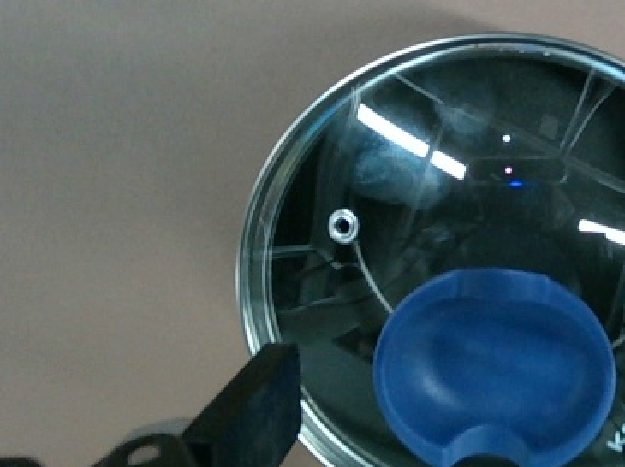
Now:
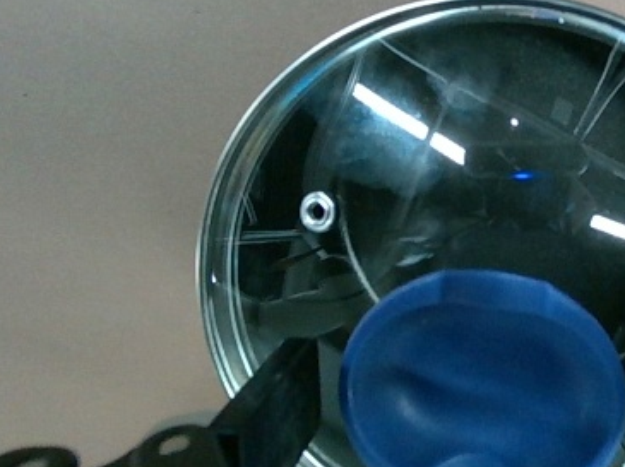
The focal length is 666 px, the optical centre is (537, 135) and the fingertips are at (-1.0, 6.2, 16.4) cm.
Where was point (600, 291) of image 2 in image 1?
[589, 284]
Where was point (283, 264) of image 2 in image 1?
[299, 276]
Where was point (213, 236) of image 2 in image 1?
[250, 252]
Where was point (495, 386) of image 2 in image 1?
[504, 367]
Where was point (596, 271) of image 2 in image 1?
[586, 268]
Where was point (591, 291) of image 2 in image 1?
[582, 284]
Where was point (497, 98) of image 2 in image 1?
[492, 118]
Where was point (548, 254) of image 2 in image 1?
[543, 253]
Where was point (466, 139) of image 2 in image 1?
[467, 157]
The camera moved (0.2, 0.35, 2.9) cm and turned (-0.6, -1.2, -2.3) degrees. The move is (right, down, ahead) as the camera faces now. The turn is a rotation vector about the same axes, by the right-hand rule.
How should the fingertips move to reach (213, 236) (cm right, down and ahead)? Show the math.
Same point in image 1: (250, 252)
Lens distortion: small
With the camera's turn undone = (250, 252) rotated by (0.6, 1.2, 2.3) degrees = (263, 233)
Disparity in x = 263 − 213 = 50 px
Pixels from centre = 263 − 537 = -274 px
Depth = (focal length × move right − pixels from centre × move ahead) / disparity = (666 × 0.2 − (-274) × 2.9) / 50 = (133.2 − (-794.6)) / 50 = 927.8 / 50 = 18.6 cm
Right of the camera = (x − centre x) × depth / focal length = (213 − 537) × 18.6 / 666 = -9.0 cm
Down from the camera = (y − centre y) × depth / focal length = (236 − 135) × 18.6 / 666 = 2.8 cm
From the fingertips = (right, down, depth) − fingertips = (-9.0, 2.8, 18.6) − (-1.0, 6.2, 16.4) = (-8.0, -3.4, 2.2) cm
Would closing now pinch that exact spot? no
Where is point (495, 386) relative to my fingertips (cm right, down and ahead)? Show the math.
Same point in image 1: (504, 367)
Lens distortion: small
With the camera's turn undone = (504, 367) rotated by (0.6, 1.2, 2.3) degrees = (509, 358)
Disparity in y = 358 − 386 = -28 px
Pixels from centre = 358 − 135 = 223 px
Depth = (focal length × move down − pixels from centre × move ahead) / disparity = (666 × 0.35 − 223 × 2.9) / (-28) = (233.1 − 646.7) / (-28) = -413.6 / (-28) = 14.8 cm
Right of the camera = (x − centre x) × depth / focal length = (495 − 537) × 14.8 / 666 = -0.9 cm
Down from the camera = (y − centre y) × depth / focal length = (386 − 135) × 14.8 / 666 = 5.6 cm
From the fingertips = (right, down, depth) − fingertips = (-0.9, 5.6, 14.8) − (-1.0, 6.2, 16.4) = (0.1, -0.6, -1.6) cm
Would closing now pinch that exact spot? yes
